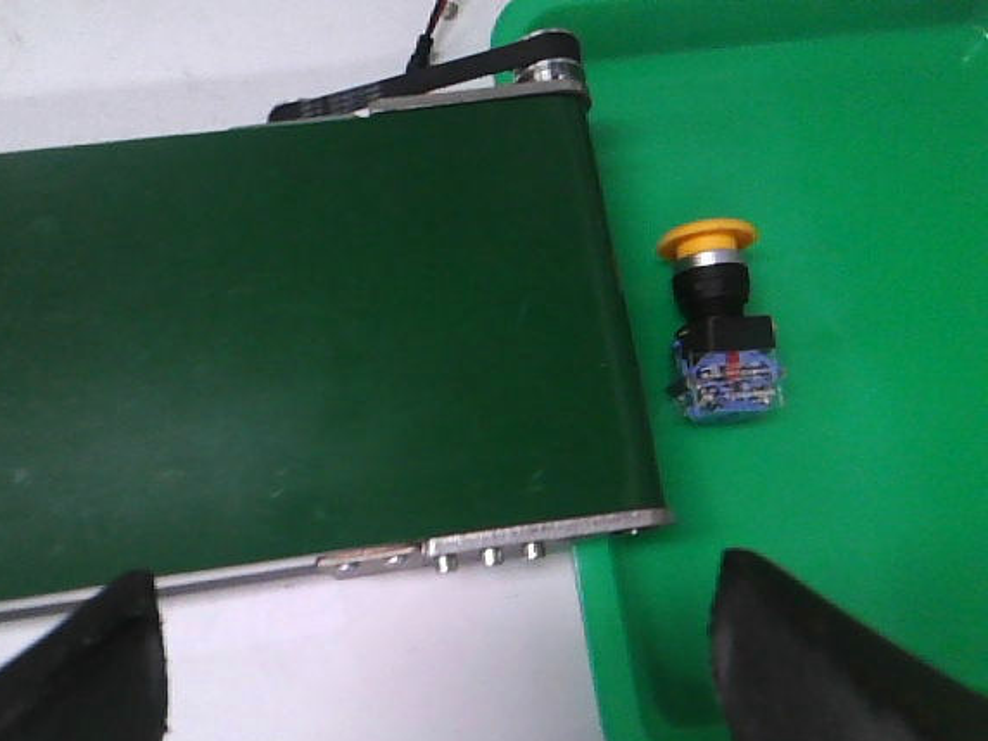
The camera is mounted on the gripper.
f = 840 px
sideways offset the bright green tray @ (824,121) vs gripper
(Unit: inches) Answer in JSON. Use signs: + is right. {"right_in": 7.0}
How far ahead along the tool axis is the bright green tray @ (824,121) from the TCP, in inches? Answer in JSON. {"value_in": 11.9}
